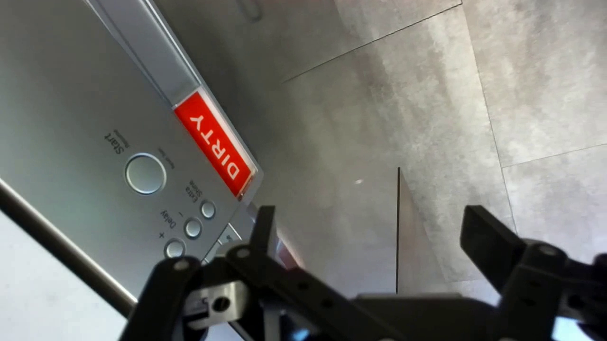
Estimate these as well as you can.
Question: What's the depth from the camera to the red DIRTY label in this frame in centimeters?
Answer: About 23.3cm.

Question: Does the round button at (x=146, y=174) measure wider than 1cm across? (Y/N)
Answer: Y.

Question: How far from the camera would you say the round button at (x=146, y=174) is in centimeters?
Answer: Around 18.4cm.

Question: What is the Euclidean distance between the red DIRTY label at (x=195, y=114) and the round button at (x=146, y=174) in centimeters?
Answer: Approximately 6.5cm.

